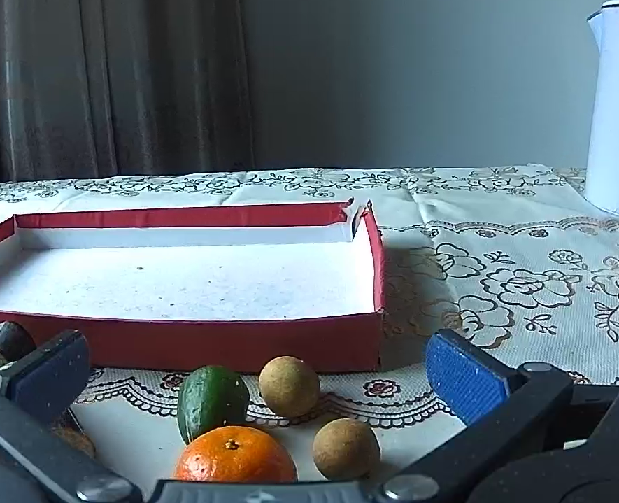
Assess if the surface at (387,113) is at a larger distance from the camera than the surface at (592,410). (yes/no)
yes
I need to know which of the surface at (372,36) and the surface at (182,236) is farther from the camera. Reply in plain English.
The surface at (372,36) lies farther out.
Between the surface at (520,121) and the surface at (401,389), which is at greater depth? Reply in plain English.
the surface at (520,121)
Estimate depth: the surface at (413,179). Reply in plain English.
I'd estimate 26.0 inches.
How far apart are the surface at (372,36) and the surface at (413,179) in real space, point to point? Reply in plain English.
I get 27.1 inches.
